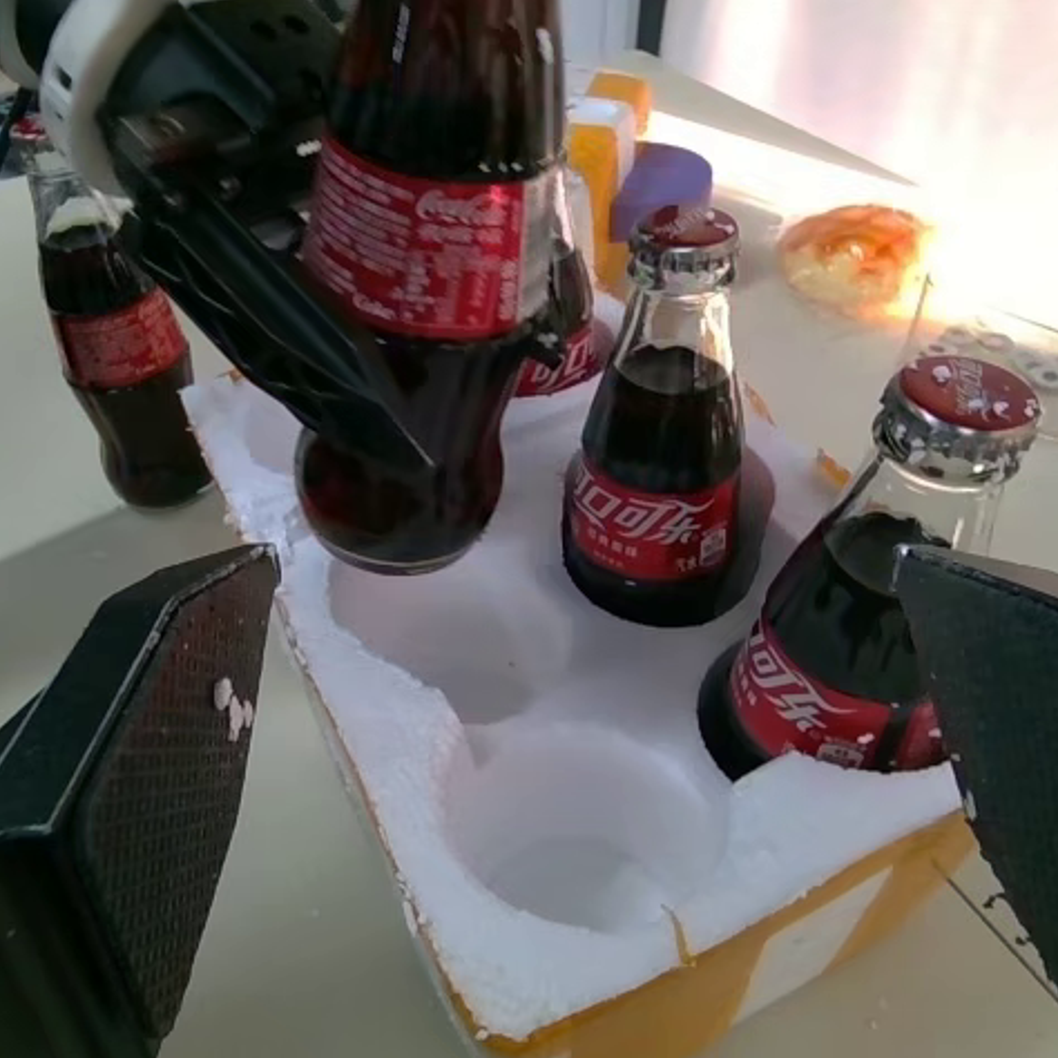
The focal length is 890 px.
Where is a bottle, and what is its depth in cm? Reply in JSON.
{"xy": [666, 472], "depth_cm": 25.2}
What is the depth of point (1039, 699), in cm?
7.5
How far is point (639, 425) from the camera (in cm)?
25.0
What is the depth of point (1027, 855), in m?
0.076
